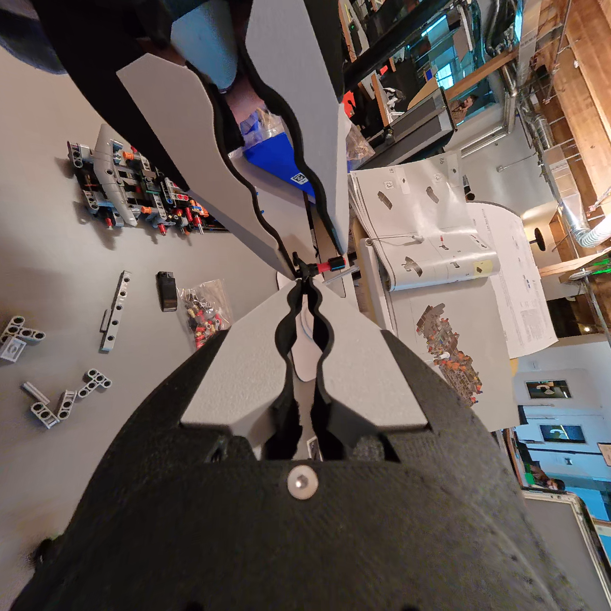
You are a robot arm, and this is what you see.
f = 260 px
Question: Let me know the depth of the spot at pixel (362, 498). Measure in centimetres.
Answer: about 4.7 cm

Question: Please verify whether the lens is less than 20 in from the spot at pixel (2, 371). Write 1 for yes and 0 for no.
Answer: 1

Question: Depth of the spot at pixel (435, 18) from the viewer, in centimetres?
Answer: about 387.1 cm

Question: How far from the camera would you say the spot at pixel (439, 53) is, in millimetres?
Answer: about 4797 mm

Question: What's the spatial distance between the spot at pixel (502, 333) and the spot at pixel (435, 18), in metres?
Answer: about 5.807 m

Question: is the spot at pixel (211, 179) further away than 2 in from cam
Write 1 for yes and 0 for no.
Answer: 1

